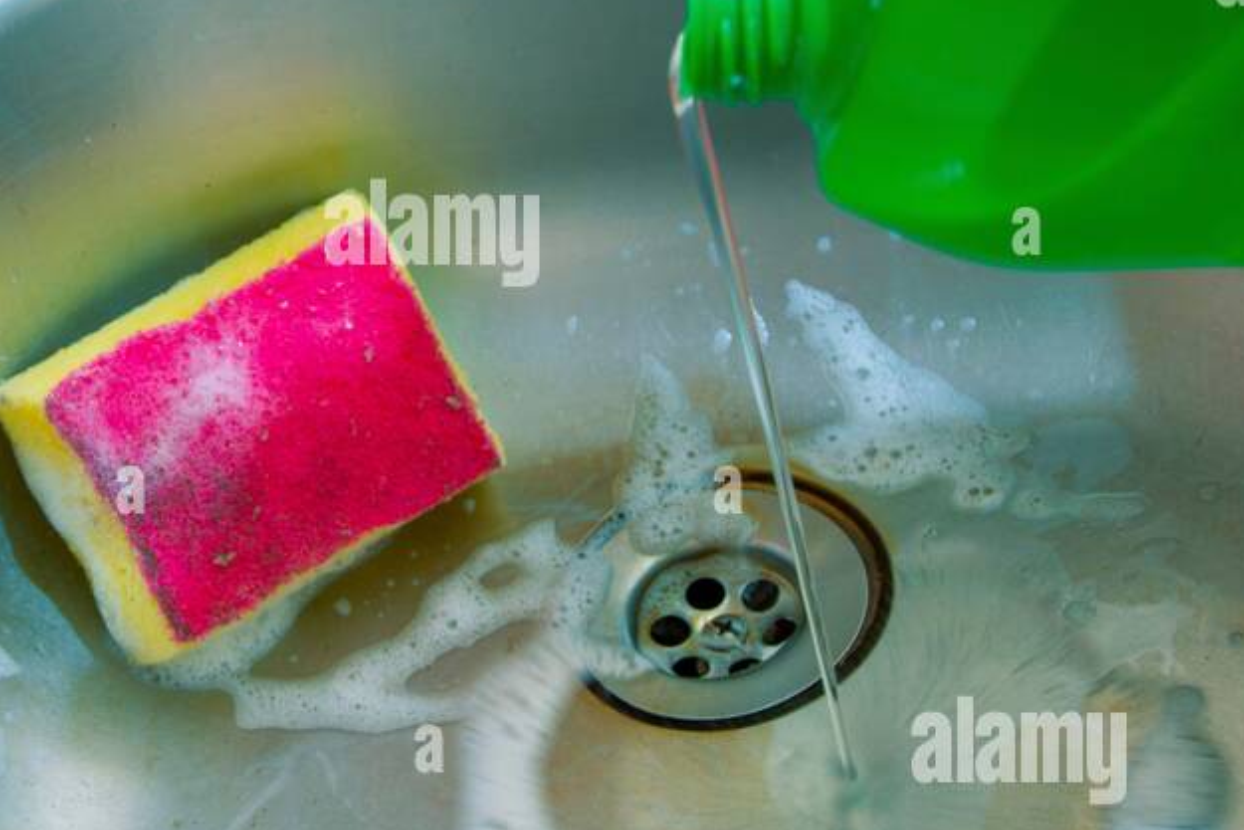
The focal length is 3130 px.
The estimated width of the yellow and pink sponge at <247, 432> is 7.3 centimetres.
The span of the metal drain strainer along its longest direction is 7.5 centimetres.
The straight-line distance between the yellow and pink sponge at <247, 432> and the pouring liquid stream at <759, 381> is 12.1 centimetres.
